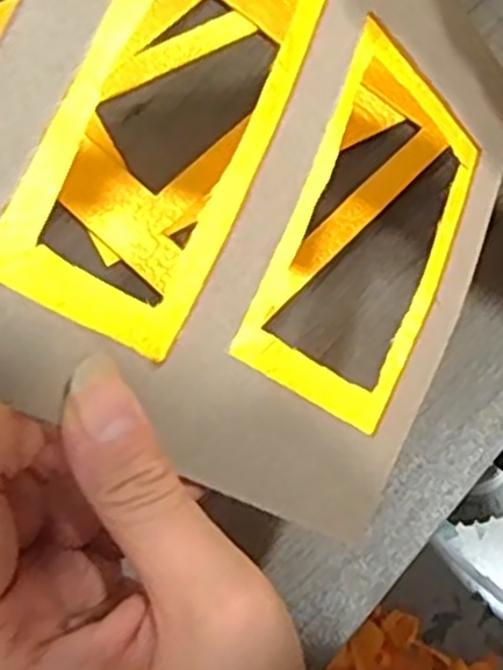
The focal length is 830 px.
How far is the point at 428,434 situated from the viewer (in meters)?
0.352

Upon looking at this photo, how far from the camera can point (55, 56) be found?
0.165 m

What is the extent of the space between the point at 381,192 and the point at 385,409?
0.164m

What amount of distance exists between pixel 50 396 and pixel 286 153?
0.282ft

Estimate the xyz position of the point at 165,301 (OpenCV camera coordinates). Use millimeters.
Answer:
(-20, -8, 195)

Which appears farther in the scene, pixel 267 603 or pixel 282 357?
pixel 282 357

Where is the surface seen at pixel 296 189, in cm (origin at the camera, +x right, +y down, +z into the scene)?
(1.2, -3.8, 21.5)

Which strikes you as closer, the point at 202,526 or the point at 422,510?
the point at 202,526

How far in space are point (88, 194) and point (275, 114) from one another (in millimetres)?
209

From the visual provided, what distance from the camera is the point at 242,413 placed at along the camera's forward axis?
0.714 ft

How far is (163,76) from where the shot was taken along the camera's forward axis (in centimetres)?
42.6

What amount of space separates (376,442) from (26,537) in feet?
0.381

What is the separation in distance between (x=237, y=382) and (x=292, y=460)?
34 mm

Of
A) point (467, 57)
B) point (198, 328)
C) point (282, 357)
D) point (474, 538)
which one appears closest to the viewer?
point (198, 328)

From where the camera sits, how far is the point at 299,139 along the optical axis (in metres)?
0.214

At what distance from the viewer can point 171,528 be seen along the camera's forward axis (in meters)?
0.176

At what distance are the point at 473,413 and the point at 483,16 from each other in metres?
0.220

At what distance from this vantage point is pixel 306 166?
0.216 metres

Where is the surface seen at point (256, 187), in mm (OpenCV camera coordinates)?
(1, -37, 207)

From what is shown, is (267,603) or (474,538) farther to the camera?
(474,538)

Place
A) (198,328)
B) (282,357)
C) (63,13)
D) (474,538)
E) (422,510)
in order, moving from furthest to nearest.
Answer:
(474,538) → (422,510) → (282,357) → (198,328) → (63,13)

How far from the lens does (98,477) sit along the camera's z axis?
0.179 meters

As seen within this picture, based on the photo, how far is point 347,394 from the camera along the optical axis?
24.3 cm
